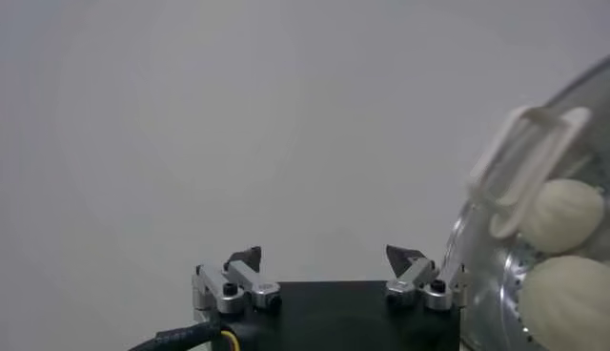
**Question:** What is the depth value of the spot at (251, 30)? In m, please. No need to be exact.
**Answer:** About 0.53 metres.

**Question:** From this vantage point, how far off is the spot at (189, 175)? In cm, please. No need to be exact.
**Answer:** About 54 centimetres.

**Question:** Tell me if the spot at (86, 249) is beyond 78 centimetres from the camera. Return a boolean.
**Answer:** False

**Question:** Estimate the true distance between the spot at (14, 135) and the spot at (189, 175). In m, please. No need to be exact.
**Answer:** About 0.32 metres.

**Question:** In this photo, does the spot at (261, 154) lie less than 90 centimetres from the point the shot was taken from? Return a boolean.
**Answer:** True

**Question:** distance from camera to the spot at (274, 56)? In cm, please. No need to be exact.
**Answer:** About 53 centimetres.

